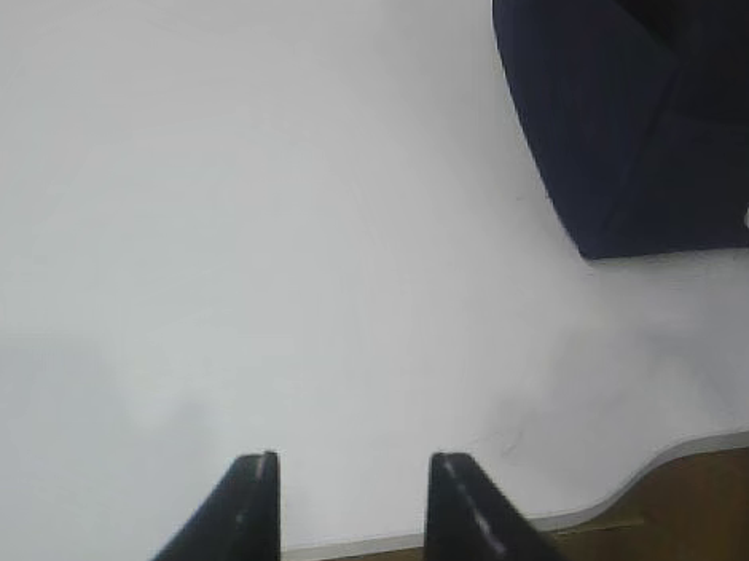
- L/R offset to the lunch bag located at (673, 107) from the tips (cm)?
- My estimate is 12.3 centimeters to the right.
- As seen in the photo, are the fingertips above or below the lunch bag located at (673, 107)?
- In the photo, the fingertips are below the lunch bag located at (673, 107).
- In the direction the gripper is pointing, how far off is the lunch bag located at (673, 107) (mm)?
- The lunch bag located at (673, 107) is 204 millimeters ahead.
